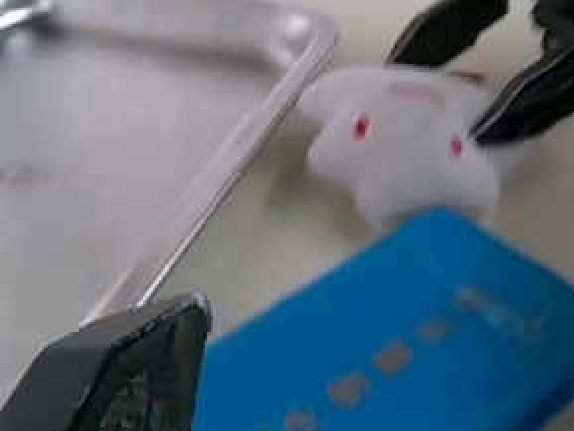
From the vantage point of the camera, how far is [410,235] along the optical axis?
0.27 meters

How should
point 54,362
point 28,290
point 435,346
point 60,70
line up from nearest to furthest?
point 54,362 < point 435,346 < point 28,290 < point 60,70

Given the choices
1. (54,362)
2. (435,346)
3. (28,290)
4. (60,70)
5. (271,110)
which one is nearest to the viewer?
(54,362)

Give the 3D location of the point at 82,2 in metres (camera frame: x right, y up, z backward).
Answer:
(-0.111, 0.117, -0.454)

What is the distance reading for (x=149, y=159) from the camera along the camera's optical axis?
13.70 inches

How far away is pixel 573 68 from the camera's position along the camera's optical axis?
297 millimetres

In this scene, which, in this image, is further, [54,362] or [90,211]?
[90,211]

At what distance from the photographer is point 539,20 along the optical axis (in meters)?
0.33

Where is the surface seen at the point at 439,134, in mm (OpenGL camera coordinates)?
(58, 31, -291)

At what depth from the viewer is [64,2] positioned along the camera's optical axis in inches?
18.01

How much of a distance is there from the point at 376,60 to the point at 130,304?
19.7 cm

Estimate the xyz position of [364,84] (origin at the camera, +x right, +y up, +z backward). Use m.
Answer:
(0.031, 0.052, -0.314)

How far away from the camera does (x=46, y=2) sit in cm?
45.8

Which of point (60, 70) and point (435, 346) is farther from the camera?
point (60, 70)

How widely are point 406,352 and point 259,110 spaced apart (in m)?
0.15

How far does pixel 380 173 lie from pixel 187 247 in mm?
75

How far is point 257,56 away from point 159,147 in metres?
0.09

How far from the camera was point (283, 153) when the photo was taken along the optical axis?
0.34 meters

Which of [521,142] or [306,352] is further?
[521,142]

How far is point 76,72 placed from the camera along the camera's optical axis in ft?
1.35

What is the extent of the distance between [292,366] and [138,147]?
0.516 feet

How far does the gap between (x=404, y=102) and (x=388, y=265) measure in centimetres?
7.0

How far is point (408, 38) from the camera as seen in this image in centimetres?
35.7
